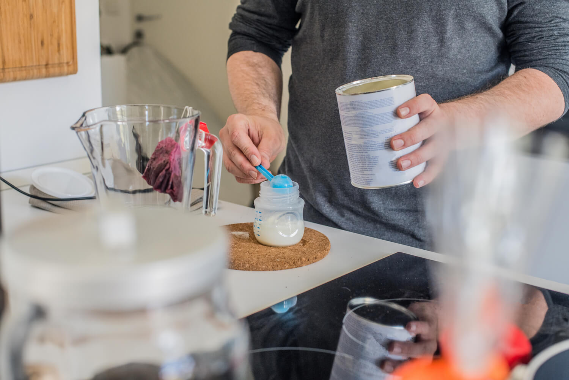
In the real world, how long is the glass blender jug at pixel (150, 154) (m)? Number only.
0.204
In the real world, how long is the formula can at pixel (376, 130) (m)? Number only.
0.155
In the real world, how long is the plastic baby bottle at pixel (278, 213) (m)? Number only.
0.111
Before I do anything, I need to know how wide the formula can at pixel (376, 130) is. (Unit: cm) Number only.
10.8
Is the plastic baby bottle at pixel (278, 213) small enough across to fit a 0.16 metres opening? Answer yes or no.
yes
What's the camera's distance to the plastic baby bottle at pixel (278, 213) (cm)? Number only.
124.1
